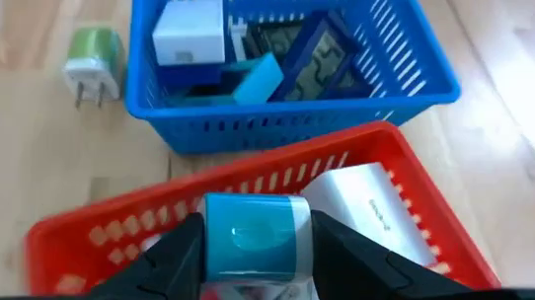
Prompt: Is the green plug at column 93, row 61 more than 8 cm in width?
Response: No

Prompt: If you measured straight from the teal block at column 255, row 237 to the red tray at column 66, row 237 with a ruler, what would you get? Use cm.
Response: The distance is about 7.3 cm.

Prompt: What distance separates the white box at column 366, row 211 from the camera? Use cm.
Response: That's 13.0 cm.

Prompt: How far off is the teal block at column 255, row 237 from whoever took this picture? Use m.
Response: Roughly 0.101 m.

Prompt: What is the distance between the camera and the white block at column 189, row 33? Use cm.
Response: Maybe 15.7 cm.

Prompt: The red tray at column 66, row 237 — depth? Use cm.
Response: That's 12.2 cm.

